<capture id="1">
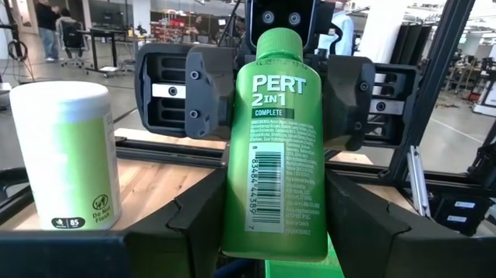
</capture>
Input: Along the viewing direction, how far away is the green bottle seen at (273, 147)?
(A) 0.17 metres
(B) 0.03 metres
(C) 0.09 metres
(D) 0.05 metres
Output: C
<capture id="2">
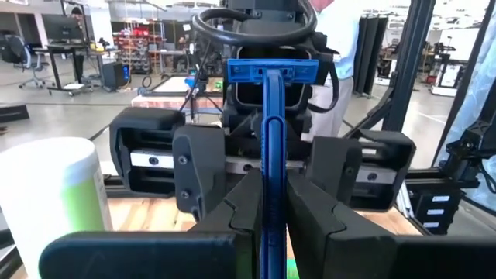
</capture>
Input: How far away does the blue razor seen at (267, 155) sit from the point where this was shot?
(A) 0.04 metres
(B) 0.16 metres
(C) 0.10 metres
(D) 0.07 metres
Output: C
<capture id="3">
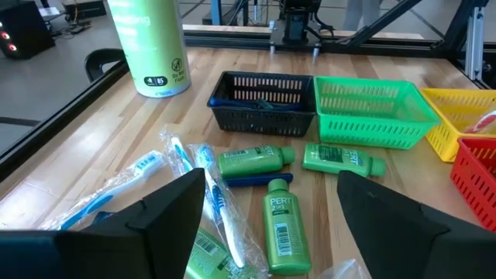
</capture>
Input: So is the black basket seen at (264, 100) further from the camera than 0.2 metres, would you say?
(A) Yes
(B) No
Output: A
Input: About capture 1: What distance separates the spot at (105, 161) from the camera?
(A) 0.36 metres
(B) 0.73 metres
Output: A
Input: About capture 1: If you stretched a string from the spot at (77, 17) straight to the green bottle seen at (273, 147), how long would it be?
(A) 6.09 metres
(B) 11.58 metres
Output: A
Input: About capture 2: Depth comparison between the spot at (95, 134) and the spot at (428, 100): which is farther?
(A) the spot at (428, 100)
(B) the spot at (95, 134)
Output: A
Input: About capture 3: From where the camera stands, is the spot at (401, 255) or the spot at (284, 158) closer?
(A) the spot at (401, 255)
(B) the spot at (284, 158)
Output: A
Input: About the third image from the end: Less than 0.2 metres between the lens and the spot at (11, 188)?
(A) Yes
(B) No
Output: B
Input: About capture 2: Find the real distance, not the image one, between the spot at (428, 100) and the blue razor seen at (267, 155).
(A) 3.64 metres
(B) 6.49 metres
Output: B
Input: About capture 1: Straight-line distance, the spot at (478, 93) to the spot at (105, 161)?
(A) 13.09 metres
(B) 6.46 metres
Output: B
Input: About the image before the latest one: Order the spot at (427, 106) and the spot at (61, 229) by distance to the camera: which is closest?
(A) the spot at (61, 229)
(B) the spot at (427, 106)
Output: A
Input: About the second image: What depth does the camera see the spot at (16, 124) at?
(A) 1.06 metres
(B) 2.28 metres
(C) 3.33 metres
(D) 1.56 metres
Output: C
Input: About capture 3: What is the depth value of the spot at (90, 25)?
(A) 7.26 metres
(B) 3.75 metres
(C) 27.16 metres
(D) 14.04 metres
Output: B
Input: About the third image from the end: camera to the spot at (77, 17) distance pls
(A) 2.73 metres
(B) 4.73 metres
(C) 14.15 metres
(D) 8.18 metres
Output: B
